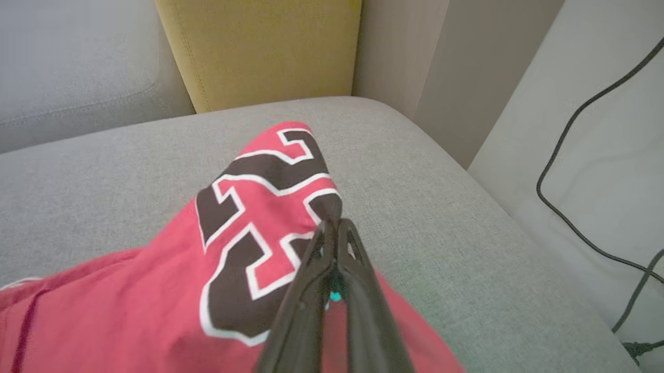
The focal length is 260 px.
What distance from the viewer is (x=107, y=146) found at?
26.7cm

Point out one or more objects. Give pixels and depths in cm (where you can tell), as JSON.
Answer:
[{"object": "thin black cable", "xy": [539, 185]}, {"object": "big black number", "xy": [238, 271]}, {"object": "red garment", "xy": [156, 280], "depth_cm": 15.1}]

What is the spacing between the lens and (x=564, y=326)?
17.2 cm

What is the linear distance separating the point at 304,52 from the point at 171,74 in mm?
275

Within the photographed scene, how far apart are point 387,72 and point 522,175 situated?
1.106ft

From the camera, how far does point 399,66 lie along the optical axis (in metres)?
0.411

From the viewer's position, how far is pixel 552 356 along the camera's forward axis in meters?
0.160

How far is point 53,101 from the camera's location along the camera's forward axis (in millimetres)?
379

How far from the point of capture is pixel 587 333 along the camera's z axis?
169 millimetres

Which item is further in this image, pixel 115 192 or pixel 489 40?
pixel 489 40

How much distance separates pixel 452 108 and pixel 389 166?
264mm

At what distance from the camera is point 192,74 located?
0.403m

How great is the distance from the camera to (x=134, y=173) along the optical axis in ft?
0.768

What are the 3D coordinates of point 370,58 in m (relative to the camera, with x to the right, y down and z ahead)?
(0.069, -0.269, 0.457)

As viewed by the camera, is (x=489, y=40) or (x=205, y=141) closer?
(x=205, y=141)

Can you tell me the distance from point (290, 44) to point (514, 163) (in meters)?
0.481

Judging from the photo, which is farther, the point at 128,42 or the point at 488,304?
the point at 128,42

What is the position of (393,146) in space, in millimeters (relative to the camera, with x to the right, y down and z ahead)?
(72, -70, 298)
